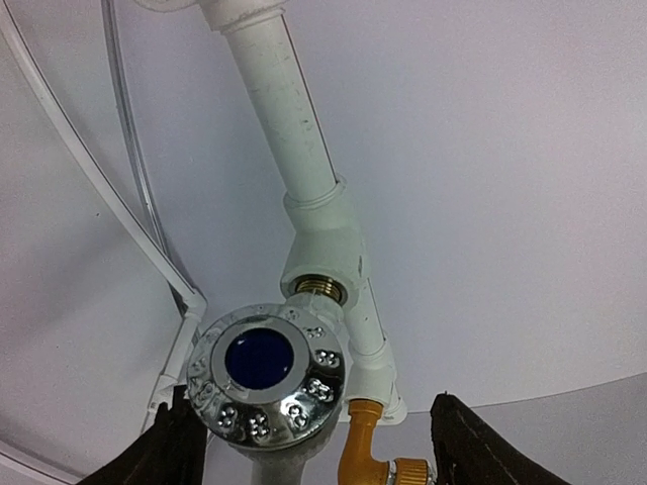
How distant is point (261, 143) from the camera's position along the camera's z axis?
51.2cm

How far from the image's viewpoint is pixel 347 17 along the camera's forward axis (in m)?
0.422

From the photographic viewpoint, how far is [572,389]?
0.502 m

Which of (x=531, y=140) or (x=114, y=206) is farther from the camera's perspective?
(x=114, y=206)

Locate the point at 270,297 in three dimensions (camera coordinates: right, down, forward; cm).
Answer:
(-7.9, 9.4, 59.6)

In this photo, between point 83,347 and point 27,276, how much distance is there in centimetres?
12.6

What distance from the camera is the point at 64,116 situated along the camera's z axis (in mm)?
380

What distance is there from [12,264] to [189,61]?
0.405m

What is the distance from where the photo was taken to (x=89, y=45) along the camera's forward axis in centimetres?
42.6

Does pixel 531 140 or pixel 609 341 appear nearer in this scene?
pixel 531 140

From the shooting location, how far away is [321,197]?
161 mm

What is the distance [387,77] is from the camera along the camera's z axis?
437 mm

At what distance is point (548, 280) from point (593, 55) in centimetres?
35.4

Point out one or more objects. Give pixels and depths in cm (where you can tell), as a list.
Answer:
- yellow-orange tap (361, 456): 21.8 cm
- chrome-capped tap (265, 377)
- brass-lined socket (320, 284): 16.1 cm

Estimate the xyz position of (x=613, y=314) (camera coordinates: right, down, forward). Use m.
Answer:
(0.513, 0.123, 0.441)

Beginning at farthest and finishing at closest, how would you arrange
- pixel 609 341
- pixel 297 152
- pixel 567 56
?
pixel 609 341
pixel 567 56
pixel 297 152

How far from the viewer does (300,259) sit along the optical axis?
6.51 inches

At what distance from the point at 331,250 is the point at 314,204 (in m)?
0.023
